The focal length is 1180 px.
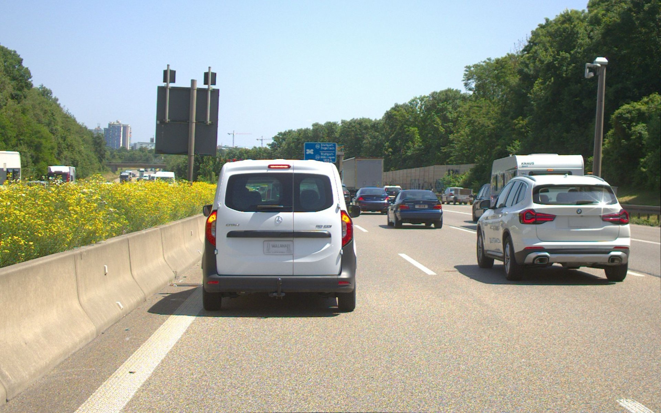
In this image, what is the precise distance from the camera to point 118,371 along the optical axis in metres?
9.46

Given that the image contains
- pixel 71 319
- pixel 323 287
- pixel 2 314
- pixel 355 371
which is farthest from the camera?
pixel 323 287

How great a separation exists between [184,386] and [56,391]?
929mm

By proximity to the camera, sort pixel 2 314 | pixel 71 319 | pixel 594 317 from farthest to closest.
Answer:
pixel 594 317, pixel 71 319, pixel 2 314

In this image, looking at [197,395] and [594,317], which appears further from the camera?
[594,317]

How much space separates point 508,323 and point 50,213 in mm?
5103

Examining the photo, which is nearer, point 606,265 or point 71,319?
point 71,319

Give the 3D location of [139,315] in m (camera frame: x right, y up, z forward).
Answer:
(-2.15, -1.28, 13.40)

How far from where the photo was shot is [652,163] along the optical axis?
261 ft

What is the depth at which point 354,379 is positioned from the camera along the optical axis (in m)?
9.25

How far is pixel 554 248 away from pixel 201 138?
61.6 ft

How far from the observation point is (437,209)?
132ft

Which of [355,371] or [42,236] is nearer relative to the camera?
[355,371]

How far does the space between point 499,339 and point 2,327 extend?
17.1 ft

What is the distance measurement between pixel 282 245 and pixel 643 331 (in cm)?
394

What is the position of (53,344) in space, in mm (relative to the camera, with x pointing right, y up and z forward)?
(-2212, -1138, 9486)

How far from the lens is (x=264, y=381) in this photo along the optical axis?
29.9 feet

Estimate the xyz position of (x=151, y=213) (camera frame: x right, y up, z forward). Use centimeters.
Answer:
(-257, -16, 1716)

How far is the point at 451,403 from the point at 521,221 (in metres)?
10.3

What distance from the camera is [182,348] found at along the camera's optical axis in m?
10.8

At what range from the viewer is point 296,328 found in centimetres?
1259

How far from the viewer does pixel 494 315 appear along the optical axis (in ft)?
45.4

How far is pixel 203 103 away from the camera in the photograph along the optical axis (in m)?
34.5
